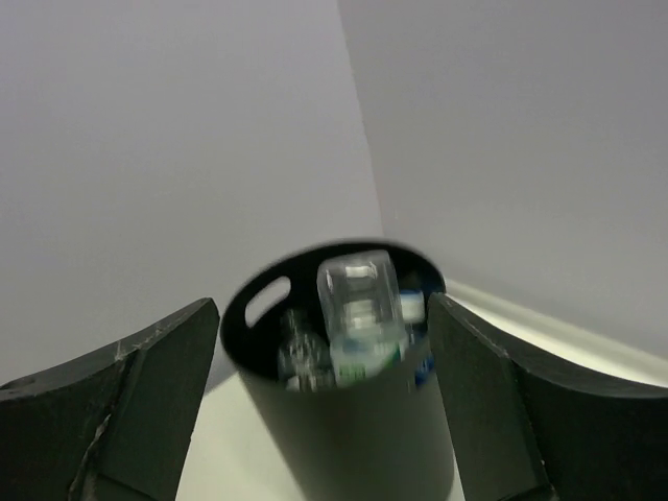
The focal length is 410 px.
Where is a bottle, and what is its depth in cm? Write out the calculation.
Position in the image: (358, 291)
Opposite edges: (326, 324), (400, 310)
Apparent size = √((400 − 326)² + (324 − 310)²) = 75 px
Actual size ≈ 6.2 cm
Depth = focal length × actual size / apparent size = 410 × 6.2 / 75 = 33.9 cm
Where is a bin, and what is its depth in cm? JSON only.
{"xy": [370, 440], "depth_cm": 31.0}
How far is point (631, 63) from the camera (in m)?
0.399
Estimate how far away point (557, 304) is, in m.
0.602
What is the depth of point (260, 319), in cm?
40.4
